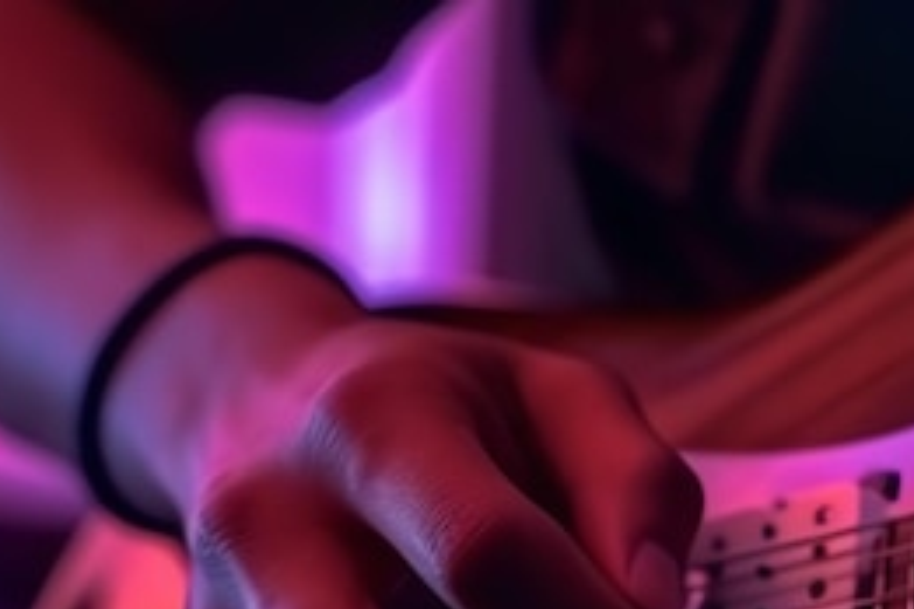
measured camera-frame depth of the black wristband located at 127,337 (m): 0.82
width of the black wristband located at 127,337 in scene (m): 0.07
